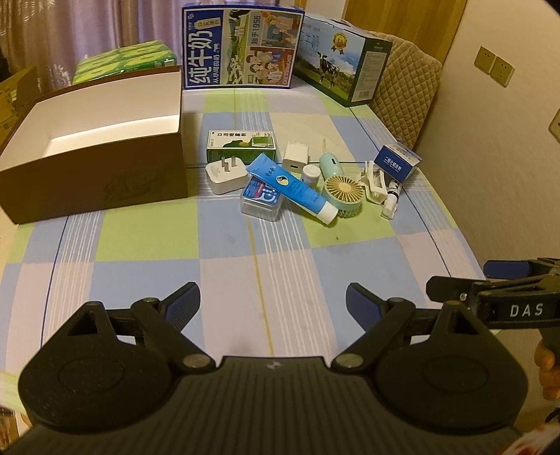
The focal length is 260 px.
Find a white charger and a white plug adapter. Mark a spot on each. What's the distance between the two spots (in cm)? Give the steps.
White charger: pixel (296, 157), depth ≈ 42.6 cm
White plug adapter: pixel (224, 174), depth ≈ 37.8 cm
Difference across the image ≈ 11.7 cm
Depth difference = 42.6 - 37.8 = 4.8 cm
Distance = sqrt(difference across the image^2 + depth difference^2) = sqrt(11.7^2 + 4.8^2) = 12.6 cm
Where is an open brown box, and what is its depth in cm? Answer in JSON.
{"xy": [94, 189], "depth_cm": 30.0}
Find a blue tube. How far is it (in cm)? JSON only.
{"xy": [298, 189], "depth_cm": 36.8}
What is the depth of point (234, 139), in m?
0.426
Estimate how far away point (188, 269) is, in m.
0.303
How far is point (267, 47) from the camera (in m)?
0.531
